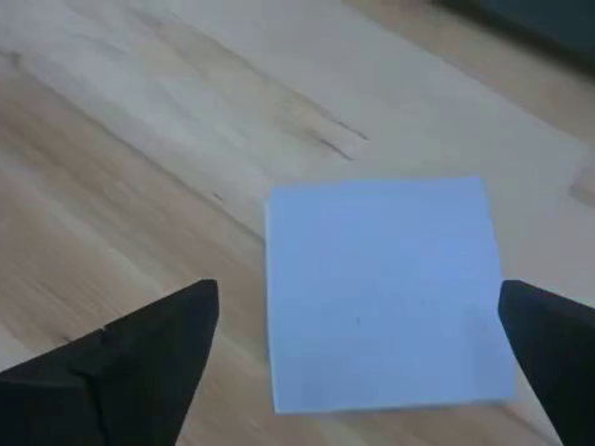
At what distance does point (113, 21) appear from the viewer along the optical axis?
0.176 m

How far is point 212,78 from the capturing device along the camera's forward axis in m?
0.165

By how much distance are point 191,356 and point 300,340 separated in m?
0.049

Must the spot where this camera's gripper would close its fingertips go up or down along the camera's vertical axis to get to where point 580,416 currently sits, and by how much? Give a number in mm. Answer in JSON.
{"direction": "down", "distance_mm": 19}

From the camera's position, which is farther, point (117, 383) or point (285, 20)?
point (285, 20)

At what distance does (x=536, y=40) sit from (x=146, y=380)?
0.176 m

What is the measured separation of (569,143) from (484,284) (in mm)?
65

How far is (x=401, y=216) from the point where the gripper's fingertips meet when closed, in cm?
4.4

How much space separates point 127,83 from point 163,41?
0.023m

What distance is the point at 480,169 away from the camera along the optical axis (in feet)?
0.481

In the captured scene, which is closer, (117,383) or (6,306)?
(117,383)

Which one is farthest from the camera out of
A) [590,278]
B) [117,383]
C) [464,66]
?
[464,66]

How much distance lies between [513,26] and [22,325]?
0.216 m

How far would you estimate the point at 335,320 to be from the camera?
13.5 centimetres

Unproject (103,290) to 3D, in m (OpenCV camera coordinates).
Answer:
(-0.070, 0.024, 0.150)

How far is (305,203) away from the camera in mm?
147

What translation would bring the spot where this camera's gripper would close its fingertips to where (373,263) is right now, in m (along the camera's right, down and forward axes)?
(0.009, -0.005, 0.030)

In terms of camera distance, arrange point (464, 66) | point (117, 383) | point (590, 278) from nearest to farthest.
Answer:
1. point (117, 383)
2. point (590, 278)
3. point (464, 66)

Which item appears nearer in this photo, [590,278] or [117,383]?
[117,383]

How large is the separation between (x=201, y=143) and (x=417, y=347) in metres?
0.109

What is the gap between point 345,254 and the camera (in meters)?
0.140

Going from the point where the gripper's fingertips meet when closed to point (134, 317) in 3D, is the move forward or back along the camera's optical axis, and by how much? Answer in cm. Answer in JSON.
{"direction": "back", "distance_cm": 2.6}

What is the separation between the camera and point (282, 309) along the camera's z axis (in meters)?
0.138

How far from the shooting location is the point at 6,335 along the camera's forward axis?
150 mm

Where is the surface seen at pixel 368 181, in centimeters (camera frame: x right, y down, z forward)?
(2.7, -1.5, 14.9)

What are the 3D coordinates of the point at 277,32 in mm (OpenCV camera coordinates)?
(-8, -78, 167)

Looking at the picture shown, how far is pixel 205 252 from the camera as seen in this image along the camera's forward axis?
5.89 inches
